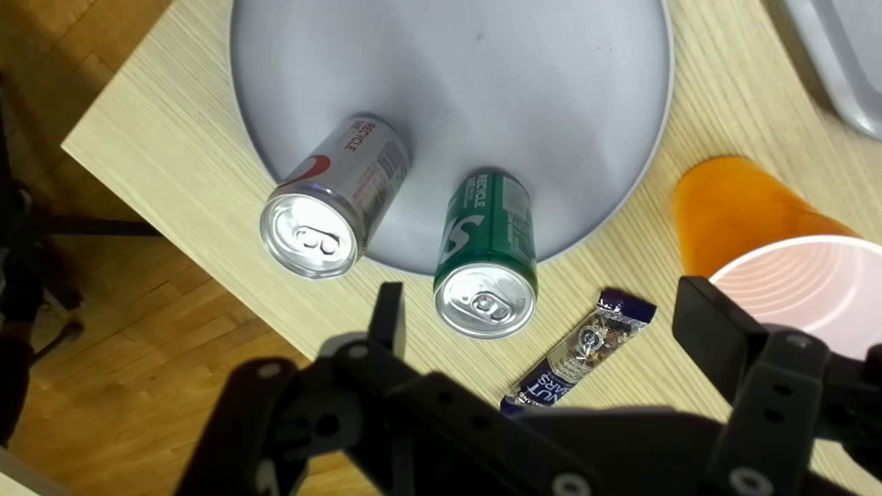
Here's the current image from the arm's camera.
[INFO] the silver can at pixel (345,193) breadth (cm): 5
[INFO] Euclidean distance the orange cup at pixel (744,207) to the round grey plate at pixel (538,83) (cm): 13
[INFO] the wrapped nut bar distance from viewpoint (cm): 39
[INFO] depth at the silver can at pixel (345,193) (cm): 25
